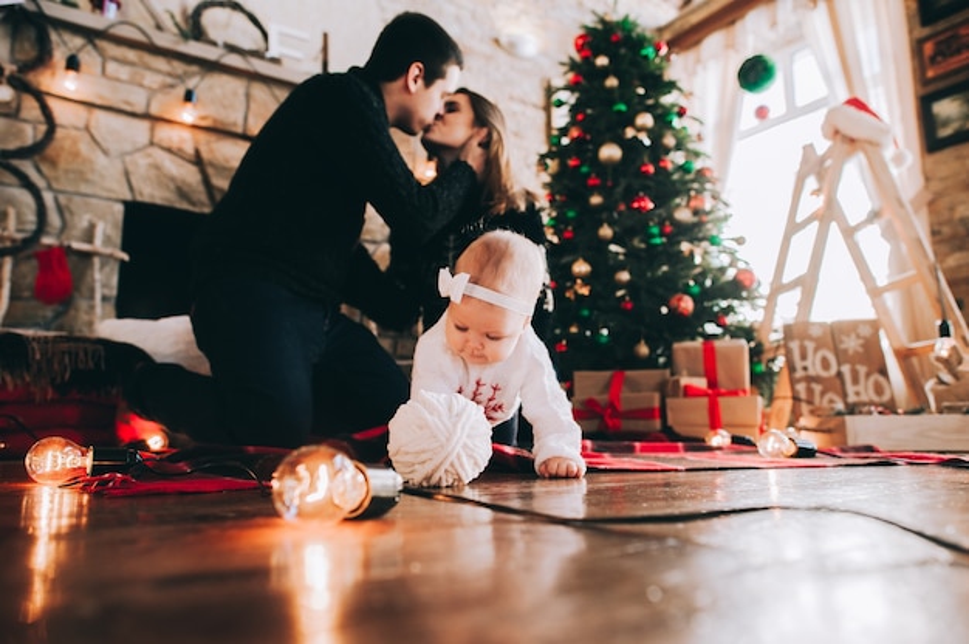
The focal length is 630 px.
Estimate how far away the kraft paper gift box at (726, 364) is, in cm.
244.9
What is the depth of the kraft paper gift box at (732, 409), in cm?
234.6
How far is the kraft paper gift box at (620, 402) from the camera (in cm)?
247.3
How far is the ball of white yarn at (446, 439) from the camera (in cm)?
87.5
